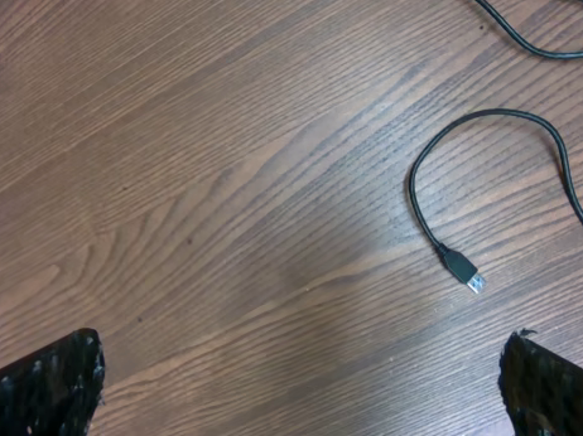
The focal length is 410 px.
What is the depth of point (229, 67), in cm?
36.1
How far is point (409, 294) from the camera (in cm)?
33.3
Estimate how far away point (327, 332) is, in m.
0.341
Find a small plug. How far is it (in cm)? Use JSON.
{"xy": [459, 265], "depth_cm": 32.5}
